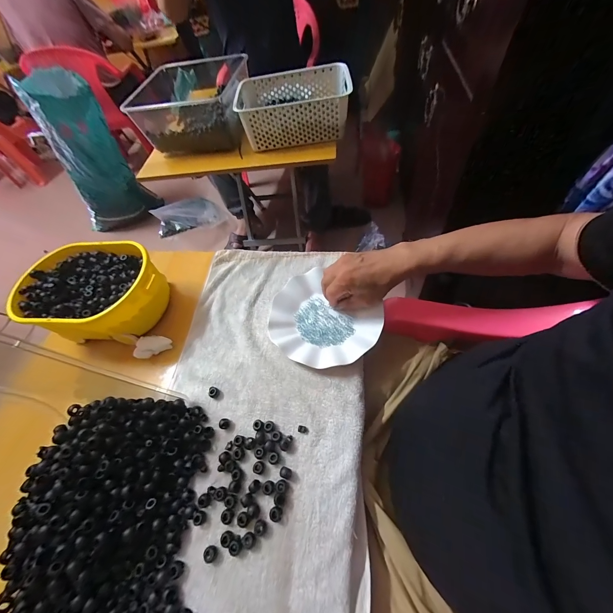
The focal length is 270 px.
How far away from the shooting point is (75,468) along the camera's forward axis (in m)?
0.316

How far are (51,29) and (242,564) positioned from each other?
2138 millimetres

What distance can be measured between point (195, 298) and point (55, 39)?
1702 millimetres

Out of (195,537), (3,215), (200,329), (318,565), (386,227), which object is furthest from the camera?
(3,215)

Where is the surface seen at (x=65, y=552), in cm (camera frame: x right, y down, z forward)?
(-25.6, 26.1, 28.4)

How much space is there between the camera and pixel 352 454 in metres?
0.344

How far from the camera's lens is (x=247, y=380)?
0.416m

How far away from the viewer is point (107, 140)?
4.142ft

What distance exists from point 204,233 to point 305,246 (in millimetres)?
608

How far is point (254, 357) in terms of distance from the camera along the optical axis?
1.406ft

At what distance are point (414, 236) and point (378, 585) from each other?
3.854 feet

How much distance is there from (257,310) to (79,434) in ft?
0.952

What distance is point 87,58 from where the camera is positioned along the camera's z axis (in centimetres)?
130.6

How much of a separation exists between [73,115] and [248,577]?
5.371 ft

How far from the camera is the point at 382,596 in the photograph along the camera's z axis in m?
0.297

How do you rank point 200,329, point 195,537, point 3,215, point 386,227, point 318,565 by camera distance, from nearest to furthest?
point 318,565 → point 195,537 → point 200,329 → point 386,227 → point 3,215

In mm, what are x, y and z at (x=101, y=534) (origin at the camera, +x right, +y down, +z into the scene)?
(-230, 254, 299)

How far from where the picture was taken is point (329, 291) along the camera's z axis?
1.357 feet

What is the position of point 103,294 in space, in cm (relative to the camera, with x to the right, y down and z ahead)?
(-34.3, -2.1, 45.6)

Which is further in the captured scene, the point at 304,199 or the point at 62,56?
the point at 62,56

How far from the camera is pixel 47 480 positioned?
0.317 m

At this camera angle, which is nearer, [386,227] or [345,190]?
[345,190]

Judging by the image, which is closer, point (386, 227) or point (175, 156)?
point (175, 156)
